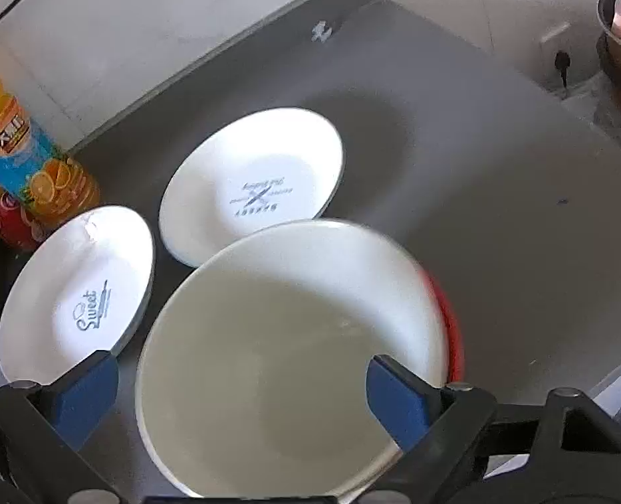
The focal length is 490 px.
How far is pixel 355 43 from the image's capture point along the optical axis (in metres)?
0.522

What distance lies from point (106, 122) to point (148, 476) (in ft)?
1.366

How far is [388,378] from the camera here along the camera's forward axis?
0.122 m

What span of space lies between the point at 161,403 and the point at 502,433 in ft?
0.634

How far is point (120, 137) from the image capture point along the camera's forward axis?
550 millimetres

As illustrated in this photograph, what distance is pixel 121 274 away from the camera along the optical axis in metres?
0.443

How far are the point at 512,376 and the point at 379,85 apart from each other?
0.308m

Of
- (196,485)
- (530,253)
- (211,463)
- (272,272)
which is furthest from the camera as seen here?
(530,253)

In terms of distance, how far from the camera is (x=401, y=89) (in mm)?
450

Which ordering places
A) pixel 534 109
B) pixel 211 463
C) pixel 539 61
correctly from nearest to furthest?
pixel 211 463
pixel 534 109
pixel 539 61

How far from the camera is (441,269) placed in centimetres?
33.3

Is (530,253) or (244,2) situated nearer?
(530,253)

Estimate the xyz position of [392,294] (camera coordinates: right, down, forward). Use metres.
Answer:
(0.041, 0.021, 0.243)

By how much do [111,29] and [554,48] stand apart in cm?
73.7

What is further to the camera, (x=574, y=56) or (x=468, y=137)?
(x=574, y=56)

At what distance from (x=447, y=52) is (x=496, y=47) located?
0.332 m

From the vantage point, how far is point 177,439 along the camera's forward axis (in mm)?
230

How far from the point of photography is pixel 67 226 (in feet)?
1.549

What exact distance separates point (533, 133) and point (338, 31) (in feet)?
0.953

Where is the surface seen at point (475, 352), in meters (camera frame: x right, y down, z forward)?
(0.104, 0.062, 0.292)

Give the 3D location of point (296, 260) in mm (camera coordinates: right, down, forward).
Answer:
(-8, 5, 270)

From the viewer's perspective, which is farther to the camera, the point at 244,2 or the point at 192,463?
the point at 244,2

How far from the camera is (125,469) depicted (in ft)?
1.078
